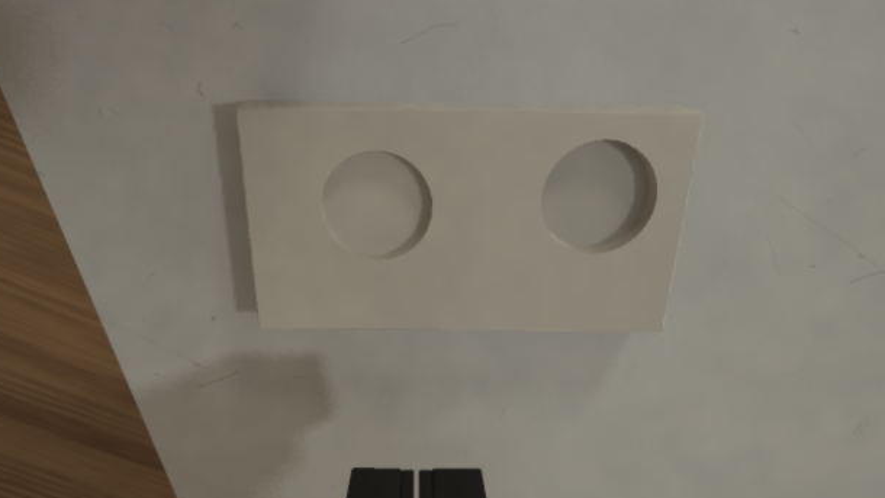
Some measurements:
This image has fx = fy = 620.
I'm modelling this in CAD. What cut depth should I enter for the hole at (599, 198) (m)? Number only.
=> 0.006
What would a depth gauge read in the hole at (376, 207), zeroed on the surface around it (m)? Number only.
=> 0.004
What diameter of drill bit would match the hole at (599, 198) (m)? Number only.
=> 0.026
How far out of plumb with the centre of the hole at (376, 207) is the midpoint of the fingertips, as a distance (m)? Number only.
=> 0.048
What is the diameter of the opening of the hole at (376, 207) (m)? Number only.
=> 0.025
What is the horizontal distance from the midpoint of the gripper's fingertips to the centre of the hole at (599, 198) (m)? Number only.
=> 0.064
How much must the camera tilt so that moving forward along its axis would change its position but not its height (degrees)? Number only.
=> 71
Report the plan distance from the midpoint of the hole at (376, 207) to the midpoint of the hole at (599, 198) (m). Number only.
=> 0.050
